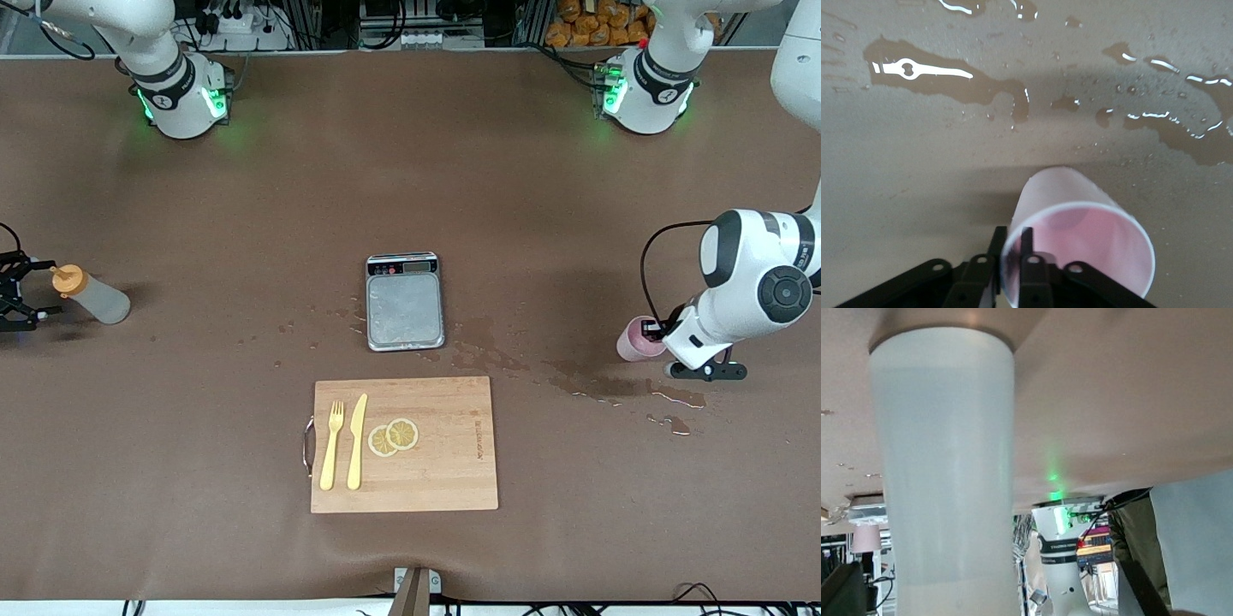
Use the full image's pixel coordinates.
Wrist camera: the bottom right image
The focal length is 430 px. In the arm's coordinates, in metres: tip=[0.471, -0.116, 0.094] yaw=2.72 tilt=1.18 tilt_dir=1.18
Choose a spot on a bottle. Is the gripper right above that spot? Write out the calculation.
Bottle: at (945, 496)
Spot straight below the gripper: (992, 566)
Offset right in the picture ≈ -0.017 m
Offset up in the picture ≈ 0.002 m
Picture right, in the arm's axes = (cos(yaw), sin(yaw)) = (cos(2.72), sin(2.72)) = (-0.912, 0.409)
Picture up, in the arm's axes = (-sin(yaw), cos(yaw)) = (-0.409, -0.912)
Move = offset right × picture right + offset up × picture up = -0.017 × (-0.912, 0.409) + 0.002 × (-0.409, -0.912) = (0.015, -0.009) m
New position = tip + move = (0.471, -0.116) + (0.015, -0.009) = (0.486, -0.125) m
Distance to move = √(0.015² + (-0.009)²) = 0.017 m
Lined up (within 0.02 m)? 0.017 < 0.02, so yes
